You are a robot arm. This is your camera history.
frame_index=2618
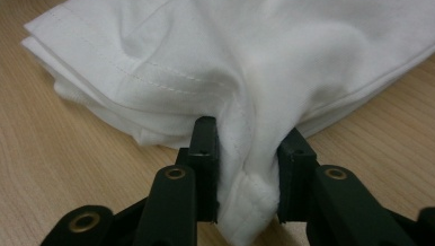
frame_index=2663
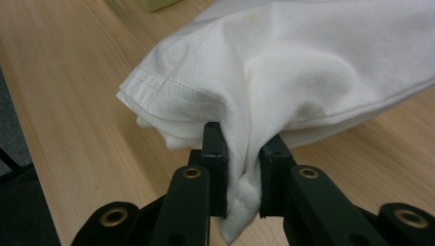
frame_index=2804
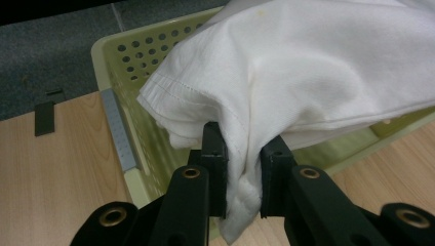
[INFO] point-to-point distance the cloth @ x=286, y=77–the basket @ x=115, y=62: 20.6 cm
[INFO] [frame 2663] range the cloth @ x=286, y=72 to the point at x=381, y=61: 5.2 cm
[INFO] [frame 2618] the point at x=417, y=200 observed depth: 10.4 cm
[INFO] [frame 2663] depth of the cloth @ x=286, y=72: 9.5 cm
